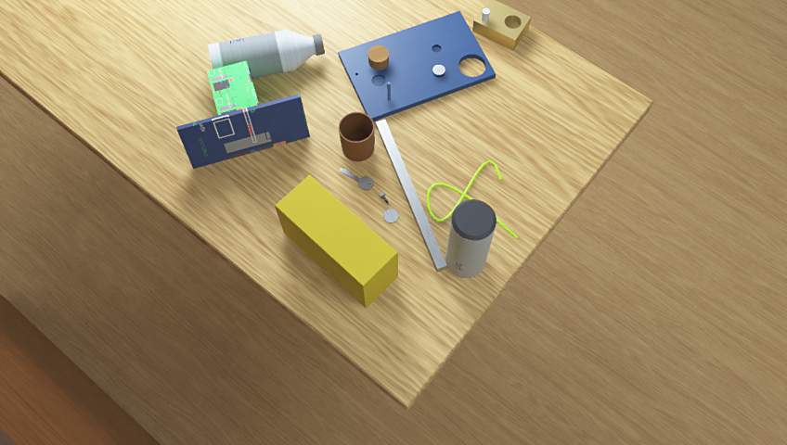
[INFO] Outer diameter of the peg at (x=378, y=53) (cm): 3.1
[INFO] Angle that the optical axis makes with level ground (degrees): 65
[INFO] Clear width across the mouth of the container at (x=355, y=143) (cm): 4.5
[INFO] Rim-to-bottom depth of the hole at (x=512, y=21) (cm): 1.3
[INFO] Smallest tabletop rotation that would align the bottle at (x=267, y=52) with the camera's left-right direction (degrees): 13
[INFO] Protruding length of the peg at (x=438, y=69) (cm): 0.7
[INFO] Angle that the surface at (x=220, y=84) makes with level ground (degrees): 0
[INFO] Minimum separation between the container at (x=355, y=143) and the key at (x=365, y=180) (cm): 1.6
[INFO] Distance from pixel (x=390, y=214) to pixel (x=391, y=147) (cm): 9.9
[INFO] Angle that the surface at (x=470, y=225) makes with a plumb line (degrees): 90
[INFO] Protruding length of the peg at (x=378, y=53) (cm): 1.9
